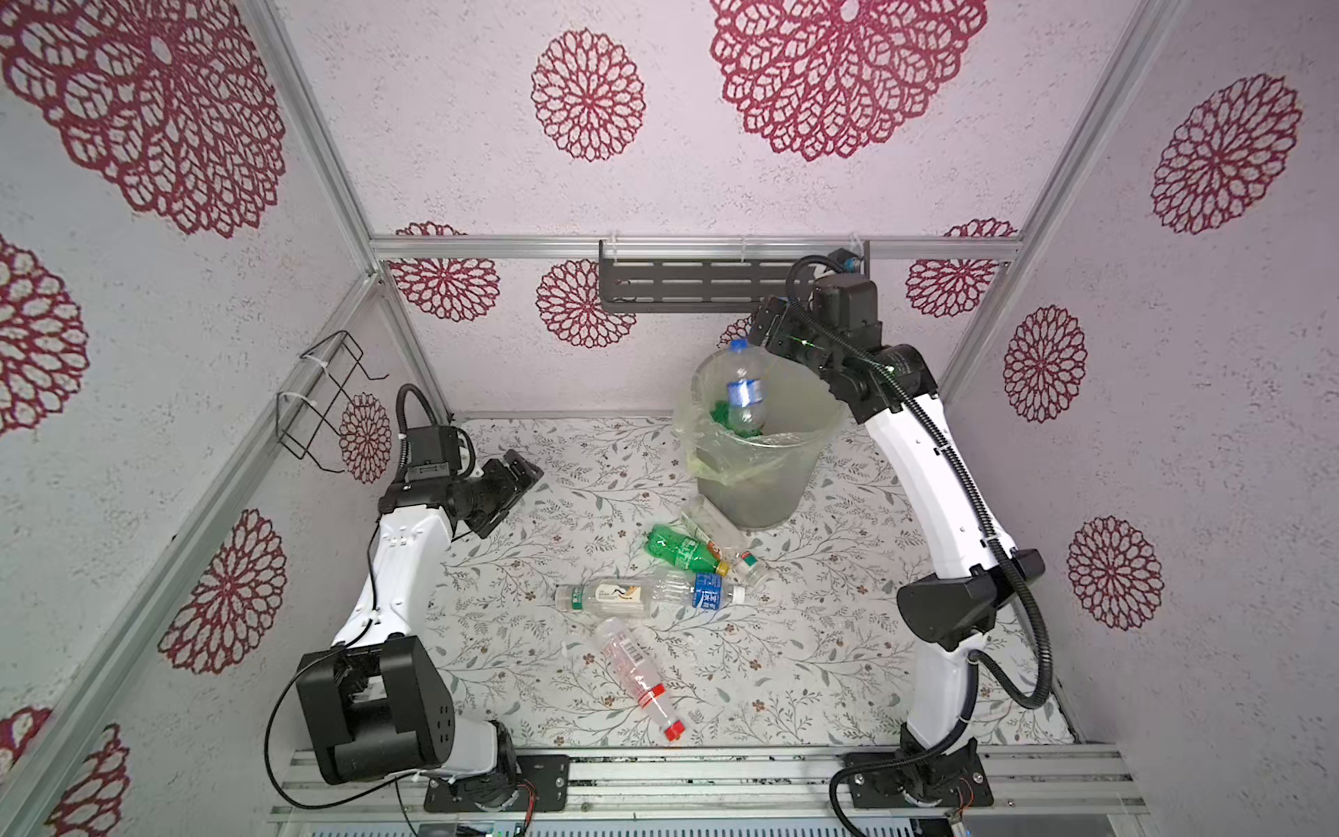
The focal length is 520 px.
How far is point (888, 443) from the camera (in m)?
0.537
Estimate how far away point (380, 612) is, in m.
0.460
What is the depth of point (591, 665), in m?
0.866
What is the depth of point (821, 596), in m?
0.945
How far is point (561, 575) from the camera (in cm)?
96.8
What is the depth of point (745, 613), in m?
0.920
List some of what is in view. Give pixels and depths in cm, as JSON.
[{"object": "clear bottle red cap", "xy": [639, 672], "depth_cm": 80.8}]
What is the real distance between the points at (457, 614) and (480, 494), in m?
0.325
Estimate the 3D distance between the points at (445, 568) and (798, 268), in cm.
80.6
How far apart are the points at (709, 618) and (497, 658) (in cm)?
36.7
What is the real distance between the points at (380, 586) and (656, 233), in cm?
74.6
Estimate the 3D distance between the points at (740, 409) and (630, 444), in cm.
36.7
